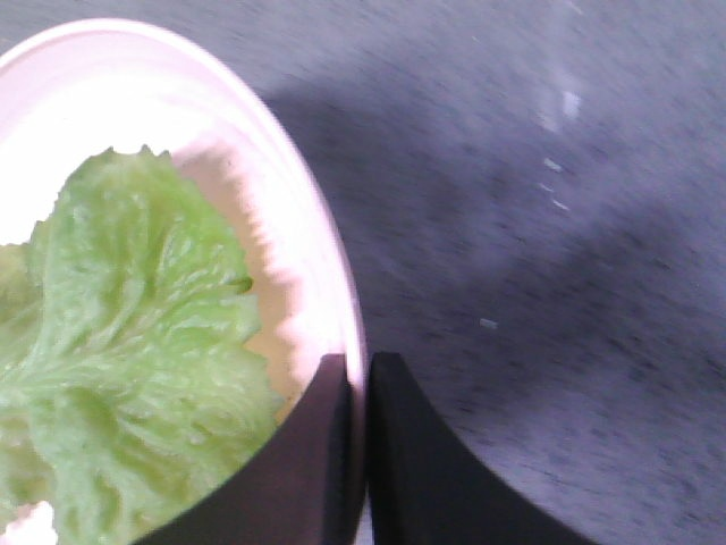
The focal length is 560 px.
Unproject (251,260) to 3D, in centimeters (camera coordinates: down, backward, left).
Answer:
(0.1, -15.7, 3.1)

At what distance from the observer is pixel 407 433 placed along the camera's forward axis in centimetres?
8.5

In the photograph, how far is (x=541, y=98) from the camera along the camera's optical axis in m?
0.259

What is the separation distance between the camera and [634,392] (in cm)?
22.7

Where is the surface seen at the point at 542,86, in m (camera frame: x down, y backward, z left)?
(-0.078, -0.260, -0.084)

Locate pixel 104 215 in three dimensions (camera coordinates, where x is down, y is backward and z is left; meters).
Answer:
(-0.011, -0.153, 0.069)

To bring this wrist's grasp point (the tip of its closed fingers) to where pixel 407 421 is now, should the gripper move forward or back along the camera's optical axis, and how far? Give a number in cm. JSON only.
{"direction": "back", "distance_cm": 3.2}

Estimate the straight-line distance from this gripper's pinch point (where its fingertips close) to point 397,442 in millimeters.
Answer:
38

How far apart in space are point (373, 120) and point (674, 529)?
218 mm

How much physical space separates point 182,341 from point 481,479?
0.309 ft

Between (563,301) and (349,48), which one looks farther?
(349,48)

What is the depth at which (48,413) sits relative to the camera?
0.495 ft

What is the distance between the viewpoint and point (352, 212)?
0.907 ft

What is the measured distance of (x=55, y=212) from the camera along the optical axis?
159 mm

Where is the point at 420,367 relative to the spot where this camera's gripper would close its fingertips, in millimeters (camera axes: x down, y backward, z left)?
(19, -129, -26)

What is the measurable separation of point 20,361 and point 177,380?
5.3 centimetres

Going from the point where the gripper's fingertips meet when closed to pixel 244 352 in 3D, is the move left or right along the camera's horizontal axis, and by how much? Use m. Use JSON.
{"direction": "left", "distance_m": 0.029}

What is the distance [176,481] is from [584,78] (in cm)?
23.0

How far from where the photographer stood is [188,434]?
14.0 centimetres

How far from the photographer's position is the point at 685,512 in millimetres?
215

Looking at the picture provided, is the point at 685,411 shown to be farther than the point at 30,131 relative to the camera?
Yes

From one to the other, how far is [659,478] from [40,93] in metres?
0.262

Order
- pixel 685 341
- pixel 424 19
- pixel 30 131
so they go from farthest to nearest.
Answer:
pixel 424 19, pixel 685 341, pixel 30 131

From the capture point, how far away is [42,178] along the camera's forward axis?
195 millimetres

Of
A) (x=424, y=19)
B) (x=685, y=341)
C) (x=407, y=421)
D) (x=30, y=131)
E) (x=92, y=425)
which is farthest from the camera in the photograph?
(x=424, y=19)

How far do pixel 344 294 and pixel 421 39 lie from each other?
20.5 cm

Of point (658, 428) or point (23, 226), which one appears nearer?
point (23, 226)
